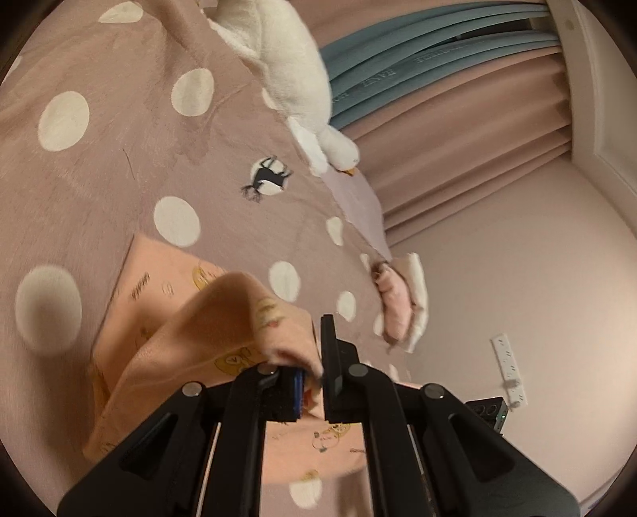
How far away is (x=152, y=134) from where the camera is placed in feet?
0.72

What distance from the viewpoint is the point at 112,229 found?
0.17m

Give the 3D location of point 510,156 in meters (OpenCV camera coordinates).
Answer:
(1.269, -0.687, 1.136)

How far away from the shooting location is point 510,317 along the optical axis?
969mm

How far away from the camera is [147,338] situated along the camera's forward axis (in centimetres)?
15.7

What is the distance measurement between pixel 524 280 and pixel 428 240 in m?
0.72

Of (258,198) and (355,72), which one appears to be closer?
(258,198)

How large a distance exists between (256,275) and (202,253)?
97 millimetres

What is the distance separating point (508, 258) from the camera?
3.654 ft

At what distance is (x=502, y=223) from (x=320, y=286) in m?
1.41

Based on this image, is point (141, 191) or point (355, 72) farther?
point (355, 72)

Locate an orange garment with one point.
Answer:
[167, 318]

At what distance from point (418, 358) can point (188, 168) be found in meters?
1.32

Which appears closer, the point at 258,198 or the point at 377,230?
the point at 258,198

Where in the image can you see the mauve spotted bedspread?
(120,159)

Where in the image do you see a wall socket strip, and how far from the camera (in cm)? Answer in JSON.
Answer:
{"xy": [508, 370], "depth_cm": 84.6}

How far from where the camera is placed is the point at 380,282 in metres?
0.64

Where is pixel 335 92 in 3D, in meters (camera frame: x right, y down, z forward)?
(0.070, -0.755, 0.911)

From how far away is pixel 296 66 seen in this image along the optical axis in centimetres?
37.0

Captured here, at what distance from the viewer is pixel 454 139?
1105 mm
